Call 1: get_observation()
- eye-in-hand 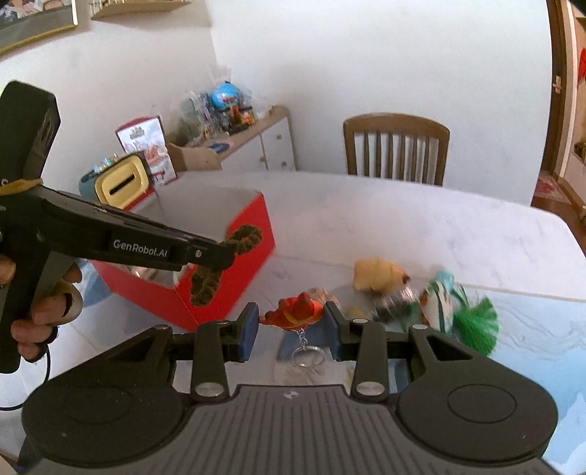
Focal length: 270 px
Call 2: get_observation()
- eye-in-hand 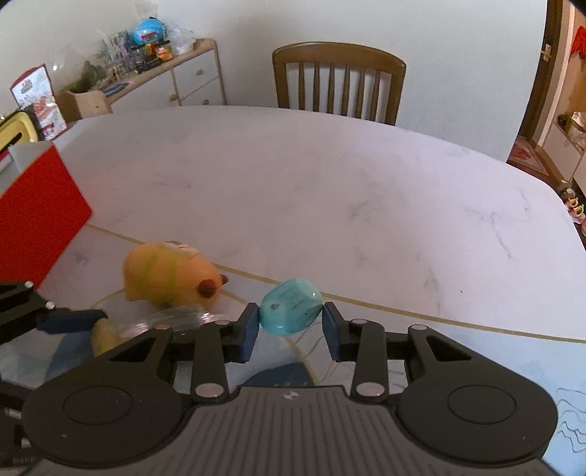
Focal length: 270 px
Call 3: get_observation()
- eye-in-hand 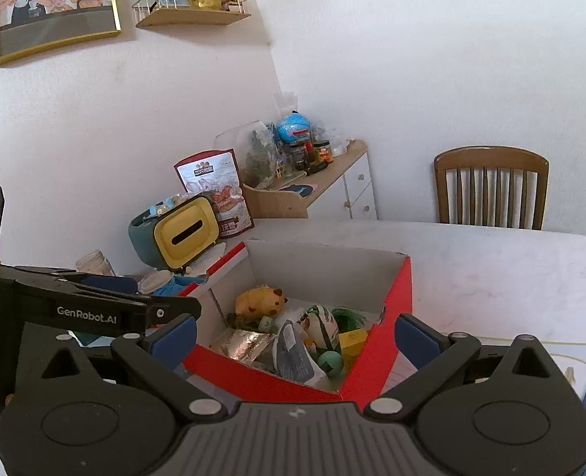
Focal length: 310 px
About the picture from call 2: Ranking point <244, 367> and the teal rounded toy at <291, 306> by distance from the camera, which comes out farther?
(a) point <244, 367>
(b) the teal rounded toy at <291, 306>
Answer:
a
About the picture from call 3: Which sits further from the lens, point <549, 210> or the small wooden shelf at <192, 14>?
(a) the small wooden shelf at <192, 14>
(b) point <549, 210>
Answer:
b
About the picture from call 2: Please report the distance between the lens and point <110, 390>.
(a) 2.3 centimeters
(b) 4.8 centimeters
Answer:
b
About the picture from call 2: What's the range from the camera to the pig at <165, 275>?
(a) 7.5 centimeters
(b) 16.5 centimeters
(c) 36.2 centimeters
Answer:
b
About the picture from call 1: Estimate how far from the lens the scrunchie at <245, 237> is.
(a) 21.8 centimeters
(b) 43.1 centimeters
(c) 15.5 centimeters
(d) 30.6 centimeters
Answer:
a
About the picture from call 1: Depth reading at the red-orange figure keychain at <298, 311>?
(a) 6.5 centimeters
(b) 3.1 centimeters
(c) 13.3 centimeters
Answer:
c
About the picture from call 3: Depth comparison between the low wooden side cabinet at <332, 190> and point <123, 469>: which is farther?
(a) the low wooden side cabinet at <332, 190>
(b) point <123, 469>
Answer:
a
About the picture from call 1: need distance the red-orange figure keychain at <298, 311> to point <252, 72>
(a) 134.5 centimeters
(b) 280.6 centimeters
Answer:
a
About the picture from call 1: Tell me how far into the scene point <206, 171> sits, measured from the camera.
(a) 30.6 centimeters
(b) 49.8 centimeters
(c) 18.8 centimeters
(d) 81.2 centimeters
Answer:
d
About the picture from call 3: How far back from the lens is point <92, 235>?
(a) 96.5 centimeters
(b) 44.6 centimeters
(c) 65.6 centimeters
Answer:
c
